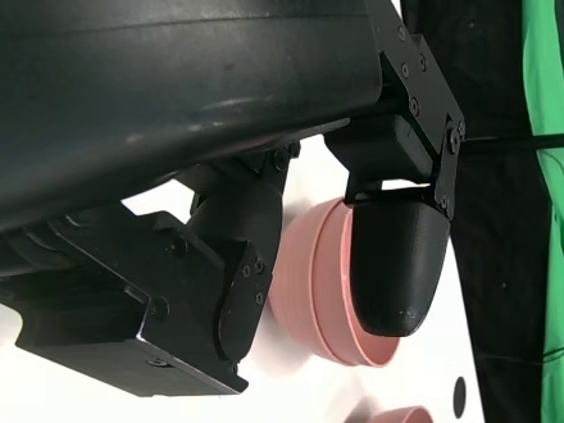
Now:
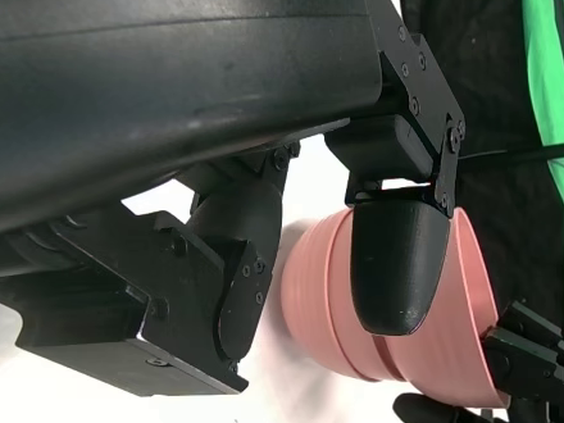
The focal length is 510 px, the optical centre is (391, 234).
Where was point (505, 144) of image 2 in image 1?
[496, 131]
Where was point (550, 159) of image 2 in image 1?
[539, 149]
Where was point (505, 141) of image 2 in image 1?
[496, 128]
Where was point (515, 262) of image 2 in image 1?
[498, 247]
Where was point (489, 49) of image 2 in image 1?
[486, 35]
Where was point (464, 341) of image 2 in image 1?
moved
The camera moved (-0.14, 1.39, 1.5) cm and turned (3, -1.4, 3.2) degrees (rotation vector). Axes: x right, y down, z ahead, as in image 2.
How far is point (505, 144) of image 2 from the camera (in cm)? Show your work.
Match in image 1: (496, 131)
Lens distortion: small
With the camera's turn undone = (496, 131) rotated by (-3, 1.4, -3.2) degrees = (503, 152)
Shift in y = 152 − 144 = 8 px, too small to triangulate
Estimated depth ≈ 99.1 cm
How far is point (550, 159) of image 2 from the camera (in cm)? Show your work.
Match in image 1: (539, 149)
Lens distortion: small
With the camera's turn undone = (539, 149) rotated by (-3, 1.4, -3.2) degrees = (547, 167)
Shift in y = 167 − 159 = 8 px, too small to triangulate
Estimated depth ≈ 95.4 cm
